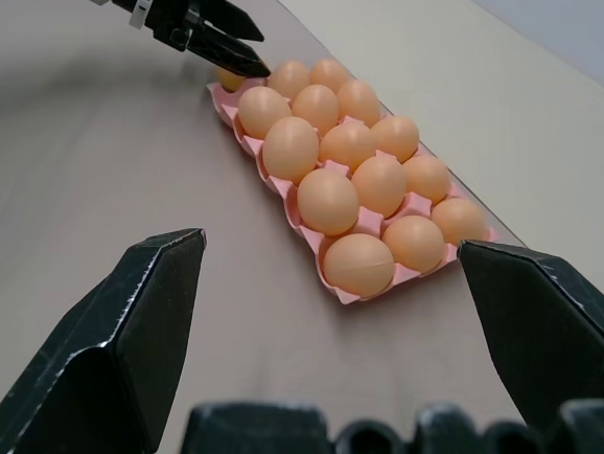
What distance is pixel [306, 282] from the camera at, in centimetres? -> ~27.5 centimetres
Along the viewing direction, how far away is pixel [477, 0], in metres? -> ~0.698 metres
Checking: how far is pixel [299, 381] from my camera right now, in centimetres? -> ~22.8 centimetres
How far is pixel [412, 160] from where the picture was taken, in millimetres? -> ~315 millimetres
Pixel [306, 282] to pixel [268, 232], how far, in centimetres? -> ~4.9 centimetres
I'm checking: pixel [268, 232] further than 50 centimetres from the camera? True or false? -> false
